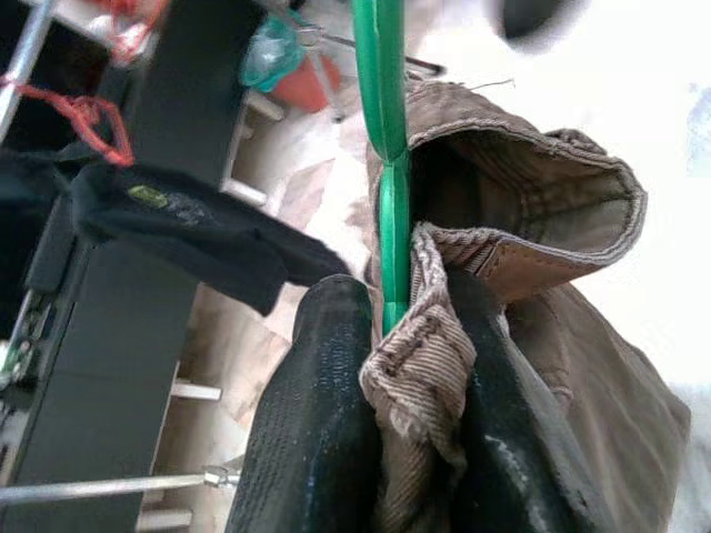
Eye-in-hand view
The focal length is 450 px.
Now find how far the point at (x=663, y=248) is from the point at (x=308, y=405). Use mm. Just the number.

832

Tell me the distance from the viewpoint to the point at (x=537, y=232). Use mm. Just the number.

120

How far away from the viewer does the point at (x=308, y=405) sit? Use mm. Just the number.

56

